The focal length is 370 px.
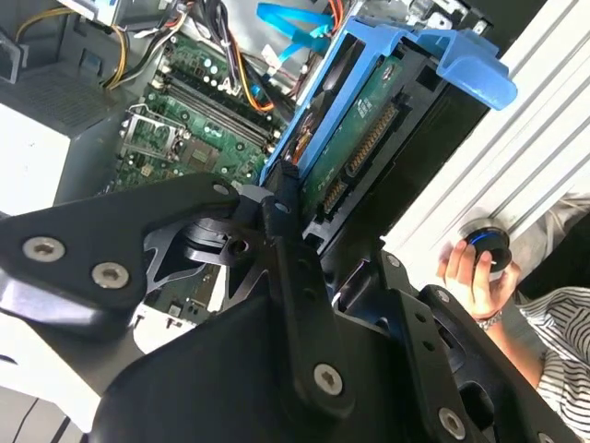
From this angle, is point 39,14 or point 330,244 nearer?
point 330,244

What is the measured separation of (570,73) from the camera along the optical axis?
1.368 ft

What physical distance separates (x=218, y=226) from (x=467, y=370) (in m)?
0.080

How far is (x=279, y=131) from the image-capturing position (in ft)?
1.422

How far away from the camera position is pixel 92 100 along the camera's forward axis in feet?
1.254

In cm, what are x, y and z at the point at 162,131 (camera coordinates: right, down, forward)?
(-16.2, -10.9, 45.2)

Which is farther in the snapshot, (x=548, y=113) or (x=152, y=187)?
(x=548, y=113)

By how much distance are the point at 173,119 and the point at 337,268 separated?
0.379 metres

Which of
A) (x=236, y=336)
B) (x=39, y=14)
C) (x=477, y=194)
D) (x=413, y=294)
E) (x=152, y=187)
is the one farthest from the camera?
(x=477, y=194)

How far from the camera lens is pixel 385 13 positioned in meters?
0.259

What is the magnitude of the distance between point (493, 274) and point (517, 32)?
36.4 centimetres

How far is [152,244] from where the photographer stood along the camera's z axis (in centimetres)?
9.0

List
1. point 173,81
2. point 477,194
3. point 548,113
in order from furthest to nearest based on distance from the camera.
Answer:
1. point 477,194
2. point 548,113
3. point 173,81

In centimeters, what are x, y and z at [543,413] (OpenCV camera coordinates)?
(5.7, 4.4, 8.3)

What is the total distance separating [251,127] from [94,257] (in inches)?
15.19

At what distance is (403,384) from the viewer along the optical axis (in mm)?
76

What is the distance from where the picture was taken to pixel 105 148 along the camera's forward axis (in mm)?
413

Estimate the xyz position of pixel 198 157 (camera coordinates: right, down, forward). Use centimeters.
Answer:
(-12.1, -8.0, 46.8)

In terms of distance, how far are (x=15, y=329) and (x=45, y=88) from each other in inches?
14.90

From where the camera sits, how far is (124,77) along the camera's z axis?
1.354 feet

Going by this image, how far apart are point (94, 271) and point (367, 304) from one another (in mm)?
80

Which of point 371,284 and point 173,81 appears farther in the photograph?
point 173,81

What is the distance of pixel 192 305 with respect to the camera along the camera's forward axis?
0.434 metres
